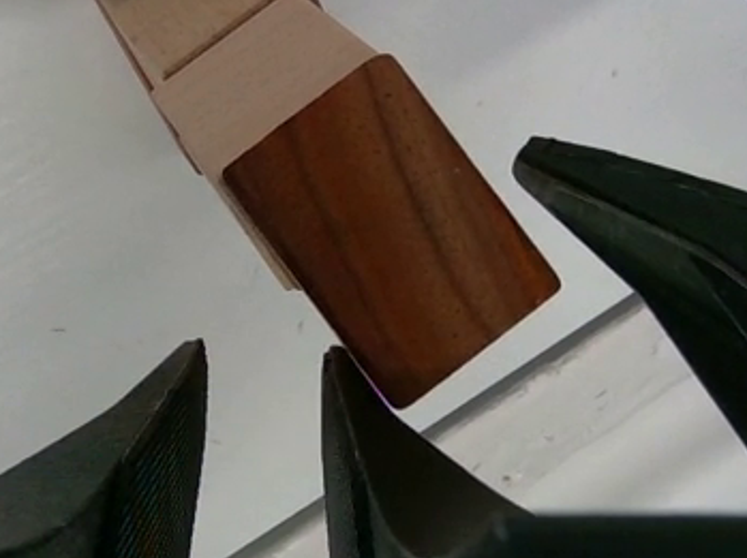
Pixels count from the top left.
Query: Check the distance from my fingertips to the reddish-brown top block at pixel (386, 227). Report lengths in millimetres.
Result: 44
